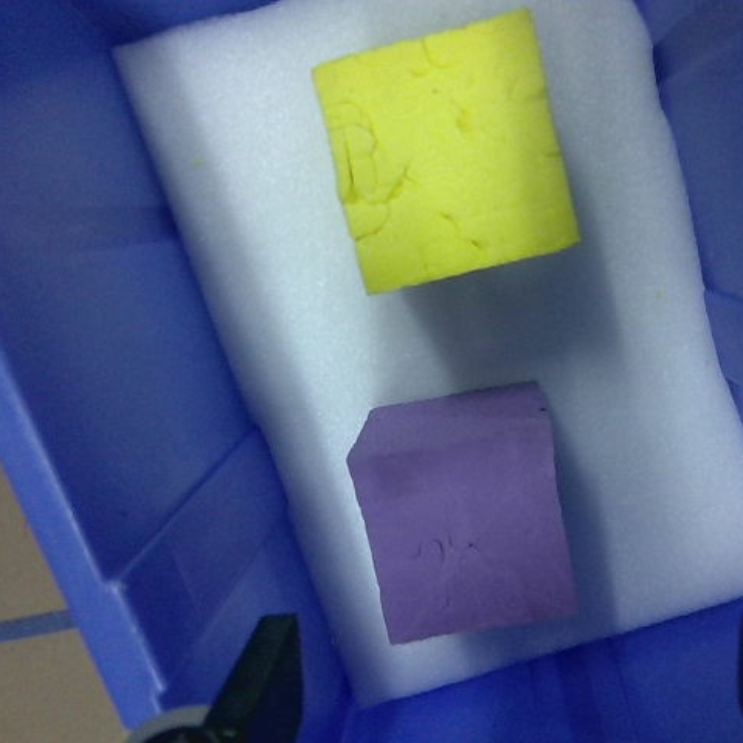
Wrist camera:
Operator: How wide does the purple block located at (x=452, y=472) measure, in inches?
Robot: 2.3 in
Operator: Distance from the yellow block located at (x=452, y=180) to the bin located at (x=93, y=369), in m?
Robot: 0.107 m
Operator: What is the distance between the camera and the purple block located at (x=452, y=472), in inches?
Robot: 8.3 in
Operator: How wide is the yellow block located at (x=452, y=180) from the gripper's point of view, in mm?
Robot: 61 mm
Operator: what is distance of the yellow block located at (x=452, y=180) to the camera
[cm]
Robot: 19.8 cm
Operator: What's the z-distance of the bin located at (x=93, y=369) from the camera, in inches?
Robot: 7.3 in
